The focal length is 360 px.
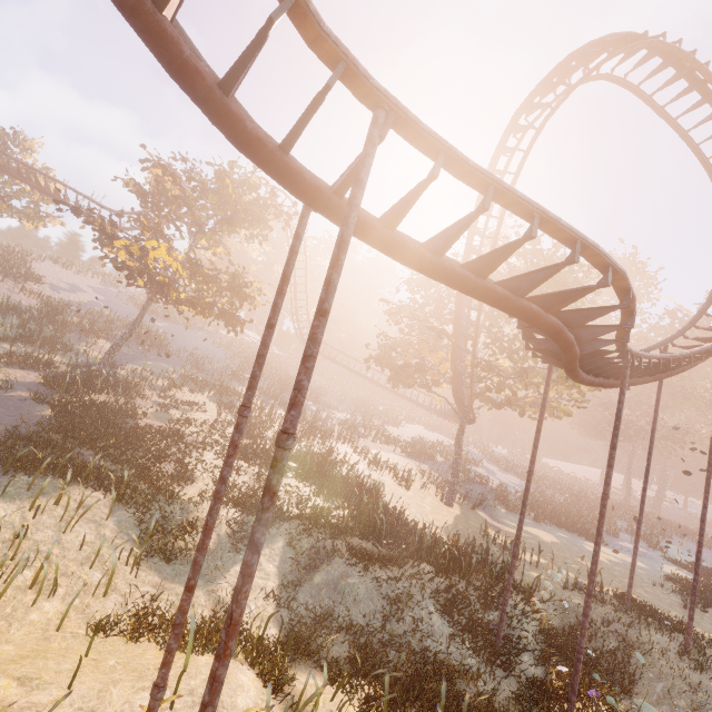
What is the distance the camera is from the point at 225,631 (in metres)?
3.39

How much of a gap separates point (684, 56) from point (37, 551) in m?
27.1

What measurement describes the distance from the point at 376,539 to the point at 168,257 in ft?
56.6

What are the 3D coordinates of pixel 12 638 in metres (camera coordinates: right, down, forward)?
(-6.73, 5.53, 6.98)

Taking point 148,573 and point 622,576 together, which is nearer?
point 148,573

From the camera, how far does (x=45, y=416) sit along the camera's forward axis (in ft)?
49.2

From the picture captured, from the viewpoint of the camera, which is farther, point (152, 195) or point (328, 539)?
point (152, 195)

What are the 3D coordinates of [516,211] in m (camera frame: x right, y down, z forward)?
(2.34, -2.10, 5.18)

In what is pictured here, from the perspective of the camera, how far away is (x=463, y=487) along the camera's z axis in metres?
29.9

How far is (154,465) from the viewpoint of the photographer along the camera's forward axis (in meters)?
14.8

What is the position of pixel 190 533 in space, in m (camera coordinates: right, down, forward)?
(-5.36, 5.76, 11.55)

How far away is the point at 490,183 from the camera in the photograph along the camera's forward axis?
15.6 ft

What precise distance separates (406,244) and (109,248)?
74.9 feet

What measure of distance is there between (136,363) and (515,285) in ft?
94.5

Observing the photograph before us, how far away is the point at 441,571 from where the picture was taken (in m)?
13.1

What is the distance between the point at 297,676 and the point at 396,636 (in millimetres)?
3481

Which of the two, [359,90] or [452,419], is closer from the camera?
[359,90]

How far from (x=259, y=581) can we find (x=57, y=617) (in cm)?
492

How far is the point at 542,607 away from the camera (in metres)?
13.7

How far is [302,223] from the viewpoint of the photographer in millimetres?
5906

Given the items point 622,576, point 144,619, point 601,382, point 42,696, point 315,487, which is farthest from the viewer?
point 622,576

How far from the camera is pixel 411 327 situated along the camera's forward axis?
26.3 metres

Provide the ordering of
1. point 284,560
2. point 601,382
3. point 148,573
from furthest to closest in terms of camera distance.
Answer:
point 284,560 > point 601,382 > point 148,573
